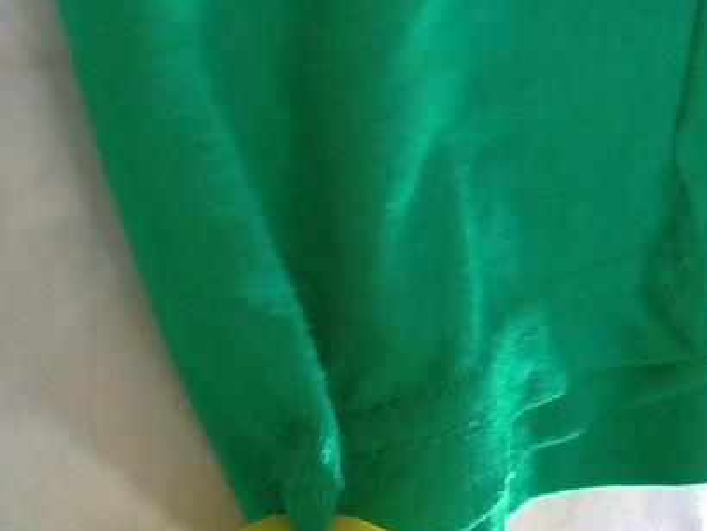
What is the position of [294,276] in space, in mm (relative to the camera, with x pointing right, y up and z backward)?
(-8, -2, -93)

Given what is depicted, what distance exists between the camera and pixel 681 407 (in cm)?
14.6

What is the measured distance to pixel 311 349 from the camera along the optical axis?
3.63 inches

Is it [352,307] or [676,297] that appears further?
[676,297]

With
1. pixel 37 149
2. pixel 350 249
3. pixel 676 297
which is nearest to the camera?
pixel 37 149

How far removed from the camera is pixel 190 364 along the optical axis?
0.084 meters

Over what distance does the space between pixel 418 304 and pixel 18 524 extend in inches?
2.41

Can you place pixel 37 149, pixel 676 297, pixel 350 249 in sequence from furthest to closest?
pixel 676 297 → pixel 350 249 → pixel 37 149

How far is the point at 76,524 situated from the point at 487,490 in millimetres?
67

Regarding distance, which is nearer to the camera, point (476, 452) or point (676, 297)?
point (476, 452)

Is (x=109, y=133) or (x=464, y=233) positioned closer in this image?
(x=109, y=133)

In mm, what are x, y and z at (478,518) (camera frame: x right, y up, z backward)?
(21, -43, -114)

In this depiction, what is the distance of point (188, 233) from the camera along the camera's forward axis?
79 millimetres

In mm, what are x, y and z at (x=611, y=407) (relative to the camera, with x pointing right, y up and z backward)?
(52, -29, -140)

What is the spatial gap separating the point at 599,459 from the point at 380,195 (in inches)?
3.31

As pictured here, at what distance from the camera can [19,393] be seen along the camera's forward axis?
0.074 metres

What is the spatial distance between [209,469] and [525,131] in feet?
0.237

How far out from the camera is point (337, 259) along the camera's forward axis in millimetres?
94

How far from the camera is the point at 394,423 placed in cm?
10.4

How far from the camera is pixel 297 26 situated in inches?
3.30

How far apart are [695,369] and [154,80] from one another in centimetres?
12.7

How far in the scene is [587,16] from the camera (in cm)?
11.5

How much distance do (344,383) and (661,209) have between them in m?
0.079
